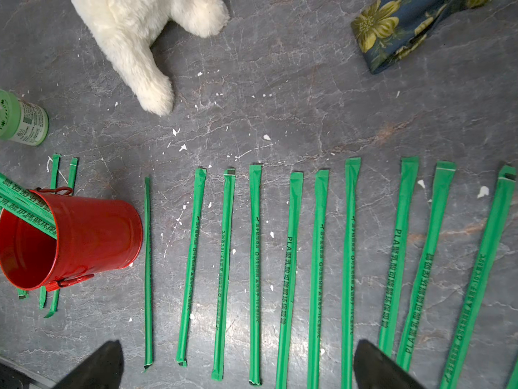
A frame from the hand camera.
For the floral cloth near [404, 29], what's the left/right correction for the gripper?
14.7 cm right

How deep is the floral cloth near [404, 29] relative to the fingertips, in the gripper's pointing direction?
around 20.5 cm

How much higher or lower than the tool line is the floral cloth near [404, 29], as seen by the wrist camera?
13.1 cm up

